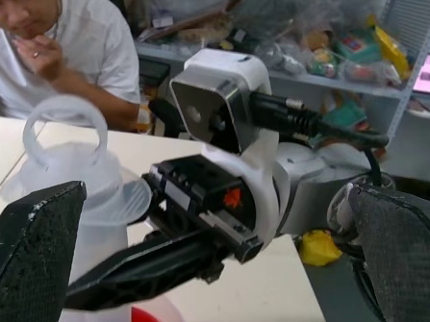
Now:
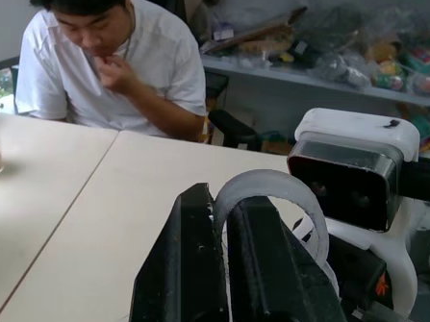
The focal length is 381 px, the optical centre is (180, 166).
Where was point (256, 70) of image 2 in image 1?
hidden
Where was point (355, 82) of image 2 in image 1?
[291, 69]
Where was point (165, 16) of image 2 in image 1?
[95, 0]
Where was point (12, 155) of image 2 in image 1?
out of view
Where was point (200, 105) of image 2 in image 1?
[131, 91]
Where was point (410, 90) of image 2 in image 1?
[341, 77]
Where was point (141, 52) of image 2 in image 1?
[71, 38]
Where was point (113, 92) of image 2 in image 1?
[41, 80]
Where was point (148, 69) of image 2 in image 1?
[79, 57]
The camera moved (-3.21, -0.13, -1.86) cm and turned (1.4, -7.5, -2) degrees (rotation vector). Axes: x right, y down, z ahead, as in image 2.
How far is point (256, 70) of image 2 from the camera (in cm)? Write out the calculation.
In image 1: hidden, so can't triangulate
Depth by eye ≈ 155.3 cm
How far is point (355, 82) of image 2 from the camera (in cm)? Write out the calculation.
In image 1: (291, 69)
Lens distortion: small
Without the rotation = (291, 69) rotated by (-1.4, 7.5, 2) degrees = (350, 79)
Shift in x = 350 − 355 = -5 px, too small to triangulate
Depth by eye ≈ 147.5 cm
